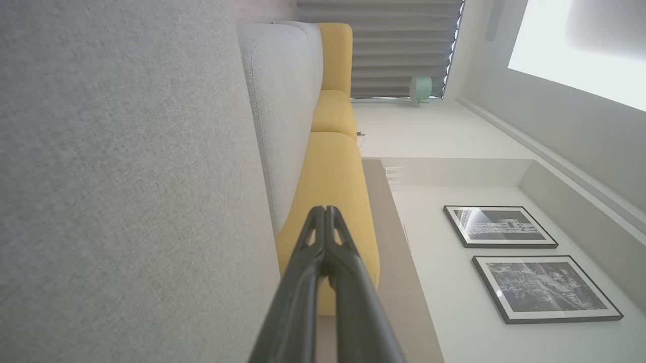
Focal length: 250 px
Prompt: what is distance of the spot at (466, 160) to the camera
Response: Roughly 2.03 m.

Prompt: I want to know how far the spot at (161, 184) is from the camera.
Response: Roughly 0.17 m.

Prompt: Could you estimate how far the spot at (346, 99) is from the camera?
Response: Roughly 2.46 m.

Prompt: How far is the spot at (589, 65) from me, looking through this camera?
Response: Roughly 1.69 m.

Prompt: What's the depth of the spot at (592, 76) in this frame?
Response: Roughly 1.67 m.

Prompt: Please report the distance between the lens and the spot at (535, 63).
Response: Roughly 2.18 m.

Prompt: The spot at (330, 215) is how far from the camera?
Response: Roughly 0.10 m.

